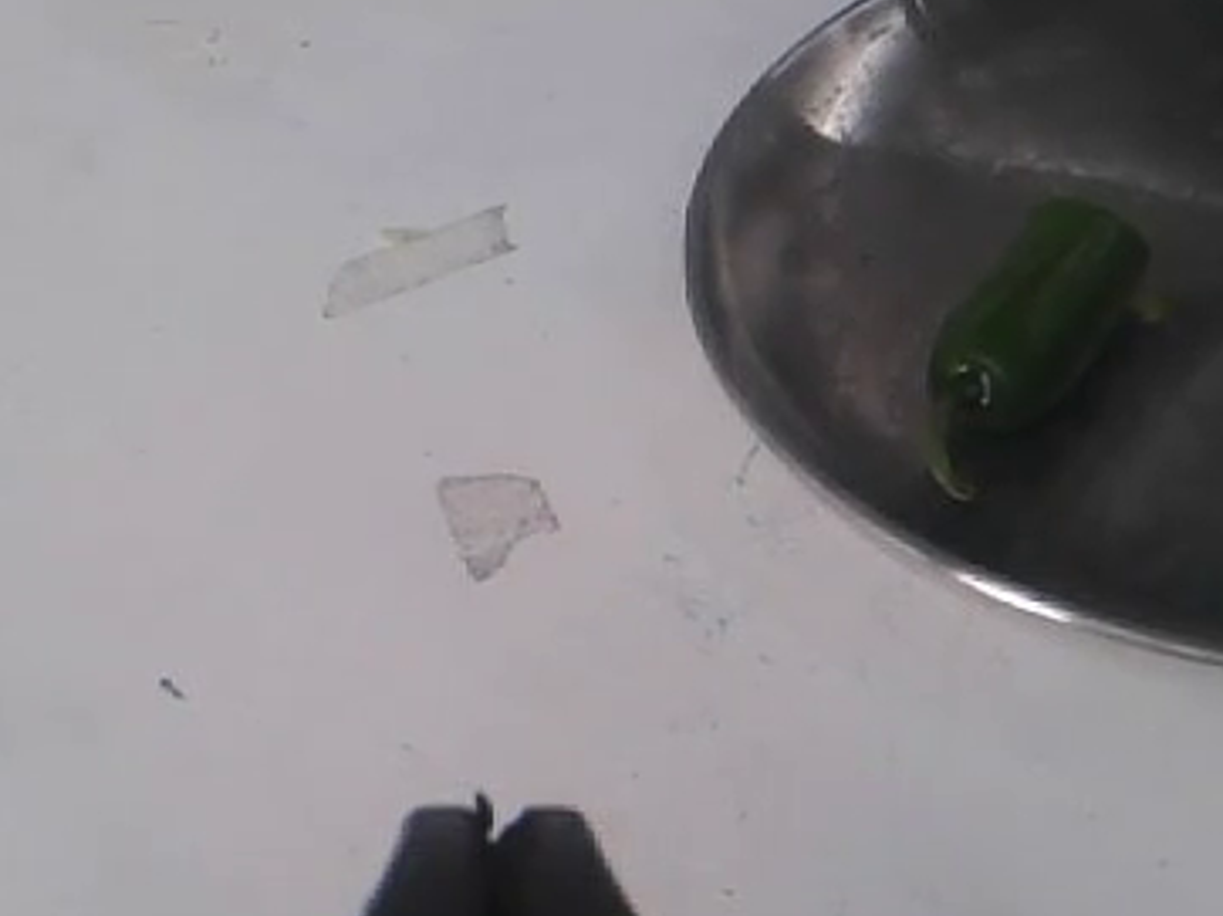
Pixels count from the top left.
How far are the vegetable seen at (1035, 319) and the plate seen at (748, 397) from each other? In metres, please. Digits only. 0.055
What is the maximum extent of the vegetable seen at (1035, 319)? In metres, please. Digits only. 0.059
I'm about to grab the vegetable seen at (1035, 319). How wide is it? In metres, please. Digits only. 0.025
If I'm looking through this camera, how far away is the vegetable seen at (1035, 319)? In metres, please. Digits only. 0.306
